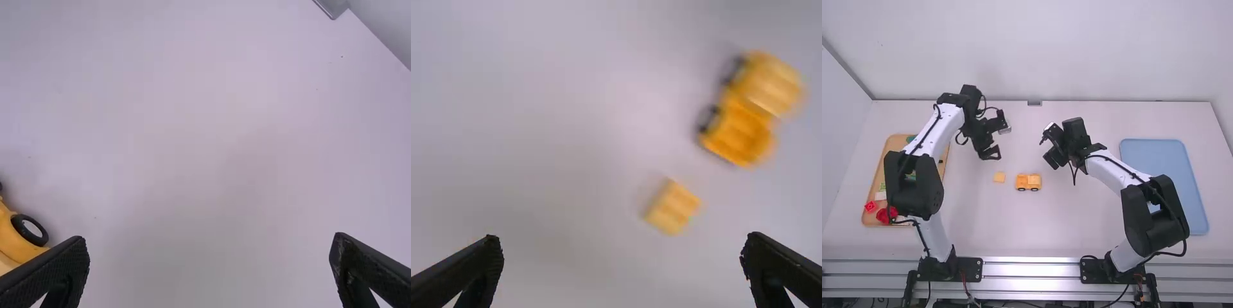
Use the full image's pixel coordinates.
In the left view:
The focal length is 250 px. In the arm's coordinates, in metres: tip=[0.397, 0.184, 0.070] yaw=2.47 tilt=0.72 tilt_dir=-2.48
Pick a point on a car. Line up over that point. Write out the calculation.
Car: at (19, 240)
Spot straight below the gripper: (181, 233)
Offset right in the image ≈ -0.100 m
Offset up in the image ≈ -0.001 m
Image right, in the arm's axes = (cos(yaw), sin(yaw)) = (cos(2.47), sin(2.47)) = (-0.783, 0.622)
Image up, in the arm's axes = (-sin(yaw), cos(yaw)) = (-0.622, -0.783)
Move = offset right × image right + offset up × image up = -0.100 × (-0.783, 0.622) + (-0.001) × (-0.622, -0.783) = (0.079, -0.061) m
Goal = tip + move = (0.397, 0.184) + (0.079, -0.061) = (0.476, 0.123) m
Distance to move = √(0.079² + (-0.061)²) = 0.100 m
Lined up already (within 0.02 m)? 0.100 ≥ 0.02, so no
